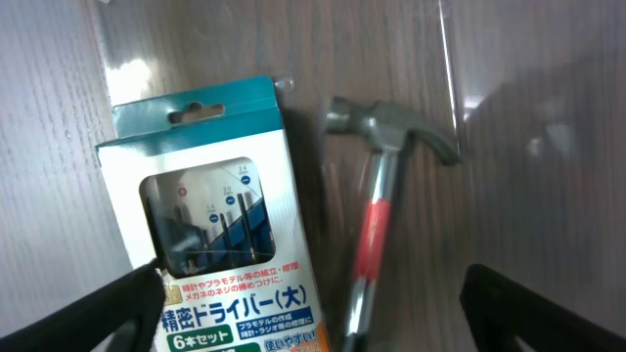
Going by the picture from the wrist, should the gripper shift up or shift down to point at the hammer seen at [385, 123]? Nudge it up.
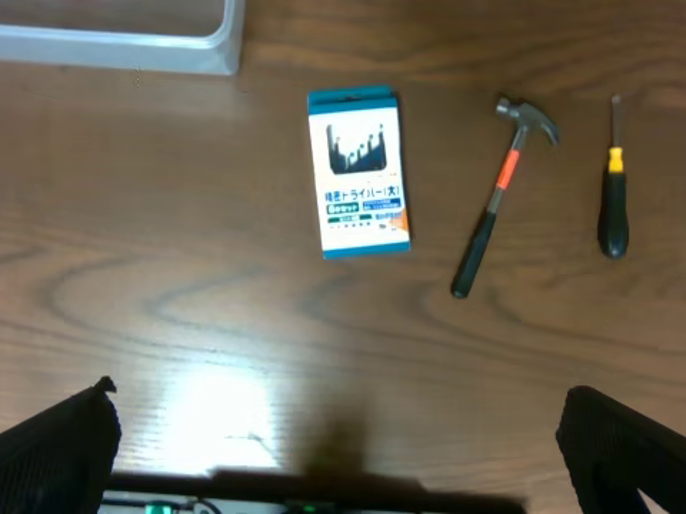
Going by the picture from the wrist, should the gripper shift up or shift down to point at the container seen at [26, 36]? Nudge it up.
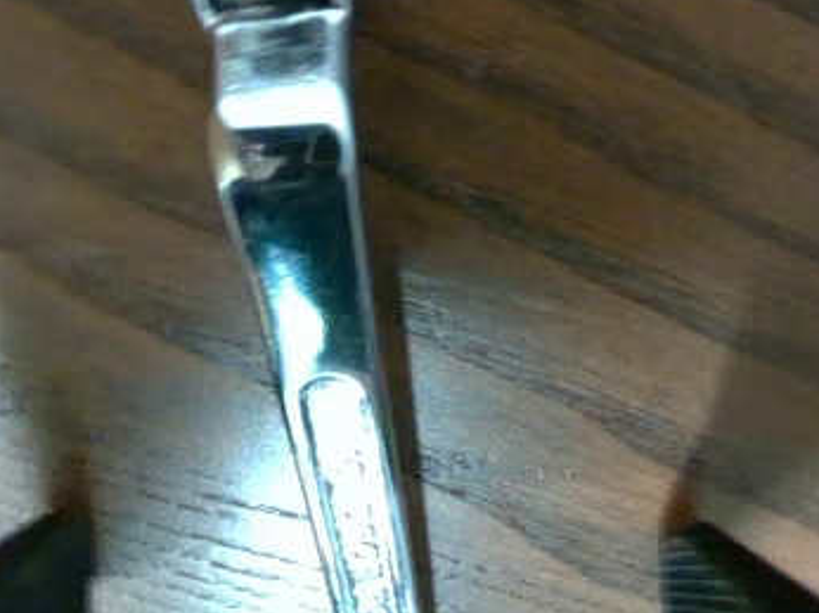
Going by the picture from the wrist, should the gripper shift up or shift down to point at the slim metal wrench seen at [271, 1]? Nudge it up.
